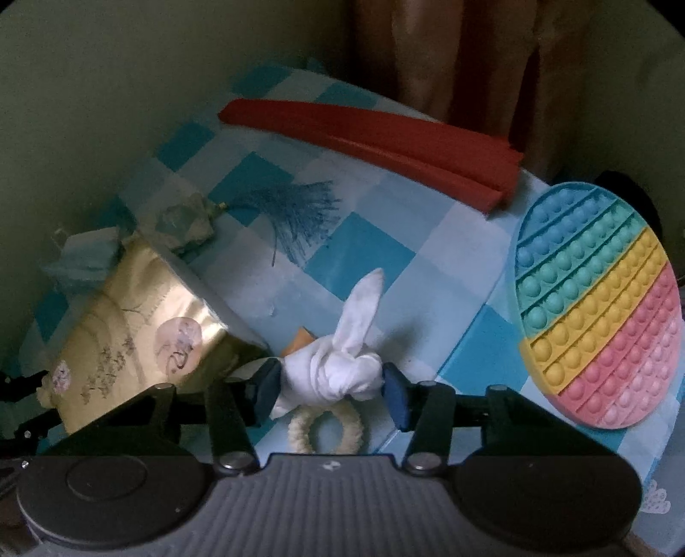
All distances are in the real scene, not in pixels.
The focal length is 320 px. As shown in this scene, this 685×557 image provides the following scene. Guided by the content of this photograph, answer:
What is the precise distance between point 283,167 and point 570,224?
9.11 inches

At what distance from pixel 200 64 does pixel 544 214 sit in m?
0.344

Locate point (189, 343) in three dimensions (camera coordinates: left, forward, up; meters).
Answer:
(0.068, 0.139, -0.024)

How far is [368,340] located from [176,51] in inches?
12.34

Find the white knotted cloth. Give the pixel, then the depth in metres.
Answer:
[338, 364], 0.134 metres

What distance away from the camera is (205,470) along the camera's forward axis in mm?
53

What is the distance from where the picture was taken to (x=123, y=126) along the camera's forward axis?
8.84 inches

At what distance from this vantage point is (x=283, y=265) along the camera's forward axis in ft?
0.705

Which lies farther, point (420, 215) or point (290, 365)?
point (420, 215)

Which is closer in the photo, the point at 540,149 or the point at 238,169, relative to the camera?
the point at 238,169

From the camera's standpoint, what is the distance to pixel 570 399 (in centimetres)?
15.3

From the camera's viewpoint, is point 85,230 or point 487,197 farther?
point 85,230

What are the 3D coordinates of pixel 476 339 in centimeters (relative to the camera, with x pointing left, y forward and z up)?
(-9.0, 18.3, -2.8)

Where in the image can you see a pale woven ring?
(327, 428)

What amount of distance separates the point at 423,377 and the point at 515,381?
0.205 feet

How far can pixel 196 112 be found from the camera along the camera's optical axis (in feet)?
0.929

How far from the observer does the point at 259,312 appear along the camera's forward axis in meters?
0.206

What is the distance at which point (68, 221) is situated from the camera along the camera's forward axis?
232 mm

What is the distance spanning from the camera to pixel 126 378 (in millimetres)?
137

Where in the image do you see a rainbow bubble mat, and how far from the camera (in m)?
(600, 309), 0.165 m
